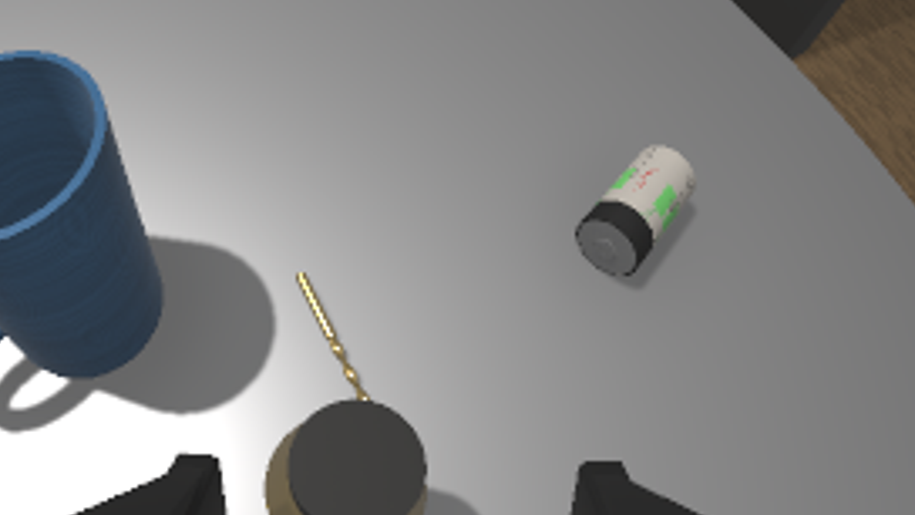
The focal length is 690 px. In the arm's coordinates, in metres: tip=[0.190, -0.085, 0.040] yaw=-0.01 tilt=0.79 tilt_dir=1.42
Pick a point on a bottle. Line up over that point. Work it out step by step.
Bottle: at (348, 489)
Spot straight below the gripper: (392, 502)
Offset right in the picture ≈ -0.010 m
Offset up in the picture ≈ 0.002 m
Picture right, in the arm's axes = (cos(yaw), sin(yaw)) = (cos(-0.01), sin(-0.01)) = (1.000, -0.010)
Picture up, in the arm's axes = (-sin(yaw), cos(yaw)) = (0.010, 1.000)
Move = offset right × picture right + offset up × picture up = -0.010 × (1.000, -0.010) + 0.002 × (0.010, 1.000) = (-0.010, 0.002) m
Goal = tip + move = (0.190, -0.085) + (-0.010, 0.002) = (0.180, -0.083) m
Length of the move = √((-0.010)² + 0.002²) = 0.010 m
Already lined up (within 0.02 m)? 0.010 < 0.02, so yes
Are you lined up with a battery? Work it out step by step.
Battery: at (637, 210)
Spot straight below the gripper: (392, 502)
Offset right in the picture ≈ 0.116 m
Offset up in the picture ≈ 0.134 m
Picture right, in the arm's axes = (cos(yaw), sin(yaw)) = (cos(-0.01), sin(-0.01)) = (1.000, -0.010)
Picture up, in the arm's axes = (-sin(yaw), cos(yaw)) = (0.010, 1.000)
Move = offset right × picture right + offset up × picture up = 0.116 × (1.000, -0.010) + 0.134 × (0.010, 1.000) = (0.117, 0.133) m
Goal = tip + move = (0.190, -0.085) + (0.117, 0.133) = (0.307, 0.048) m
Length of the move = √(0.117² + 0.133²) = 0.177 m
Lined up (within 0.02 m)? 0.177 ≥ 0.02, so no
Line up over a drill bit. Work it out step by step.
Drill bit: at (327, 331)
Spot straight below the gripper: (392, 502)
Offset right in the picture ≈ -0.013 m
Offset up in the picture ≈ 0.081 m
Picture right, in the arm's axes = (cos(yaw), sin(yaw)) = (cos(-0.01), sin(-0.01)) = (1.000, -0.010)
Picture up, in the arm's axes = (-sin(yaw), cos(yaw)) = (0.010, 1.000)
Move = offset right × picture right + offset up × picture up = -0.013 × (1.000, -0.010) + 0.081 × (0.010, 1.000) = (-0.012, 0.081) m
Goal = tip + move = (0.190, -0.085) + (-0.012, 0.081) = (0.178, -0.004) m
Length of the move = √((-0.012)² + 0.081²) = 0.082 m
Already lined up (within 0.02 m)? 0.082 ≥ 0.02, so no
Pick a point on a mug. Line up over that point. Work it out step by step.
Mug: at (42, 264)
Spot straight below the gripper: (392, 502)
Offset right in the picture ≈ -0.097 m
Offset up in the picture ≈ 0.058 m
Picture right, in the arm's axes = (cos(yaw), sin(yaw)) = (cos(-0.01), sin(-0.01)) = (1.000, -0.010)
Picture up, in the arm's axes = (-sin(yaw), cos(yaw)) = (0.010, 1.000)
Move = offset right × picture right + offset up × picture up = -0.097 × (1.000, -0.010) + 0.058 × (0.010, 1.000) = (-0.096, 0.059) m
Goal = tip + move = (0.190, -0.085) + (-0.096, 0.059) = (0.094, -0.026) m
Length of the move = √((-0.096)² + 0.059²) = 0.113 m
Already lined up (within 0.02 m)? 0.113 ≥ 0.02, so no
